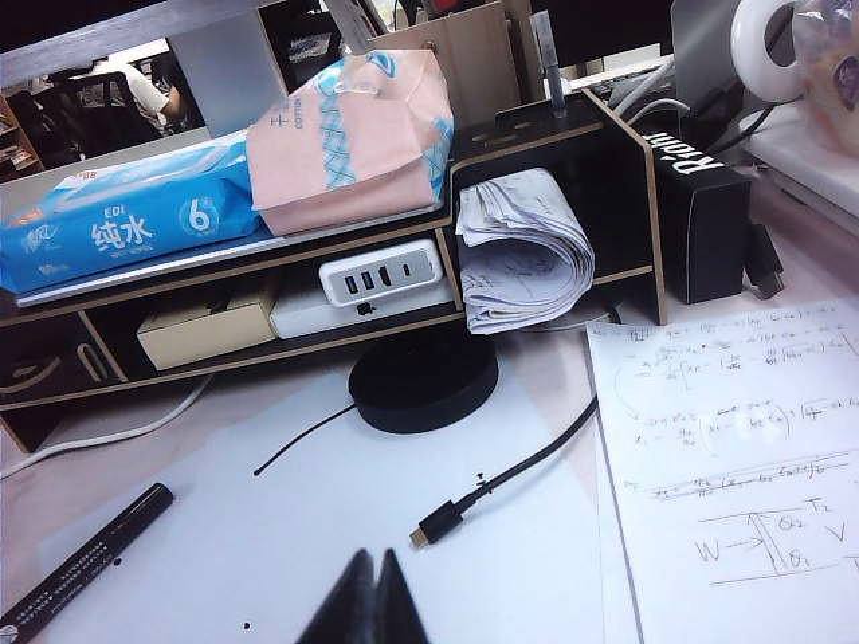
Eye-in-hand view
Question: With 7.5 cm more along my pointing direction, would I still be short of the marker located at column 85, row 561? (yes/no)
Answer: yes

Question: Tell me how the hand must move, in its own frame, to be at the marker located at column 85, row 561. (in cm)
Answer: 18.4 cm left, 20.2 cm down, 14.8 cm forward

